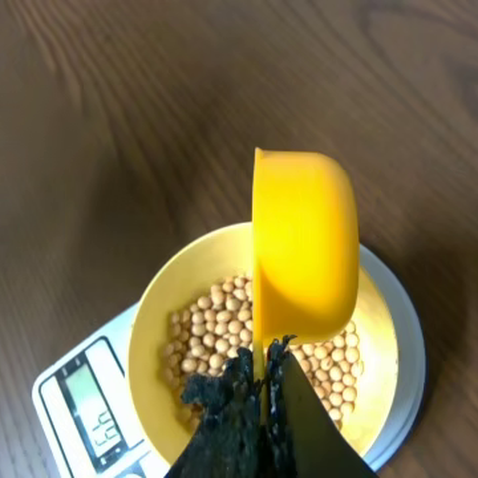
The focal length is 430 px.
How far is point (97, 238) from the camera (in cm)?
32.6
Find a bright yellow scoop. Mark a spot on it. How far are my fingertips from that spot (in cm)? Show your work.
Where the fingertips would meet: at (248, 395), depth ≈ 9.5 cm
Bright yellow scoop: at (304, 207), depth ≈ 11.8 cm
Ahead = object depth − fingertip depth = 11.8 − 9.5 = 2.3 cm
Right of the fingertips ≈ 1.5 cm
Down from the fingertips ≈ -4.3 cm
Total distance = √(ahead² + right² + down²) = √(2.3² + 1.5² + (-4.3)²) = 5.1 cm
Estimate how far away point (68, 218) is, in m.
0.338
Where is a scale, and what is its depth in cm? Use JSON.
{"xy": [81, 389], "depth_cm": 26.1}
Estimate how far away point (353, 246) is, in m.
0.121
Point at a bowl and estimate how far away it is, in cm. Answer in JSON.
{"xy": [217, 258], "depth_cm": 22.4}
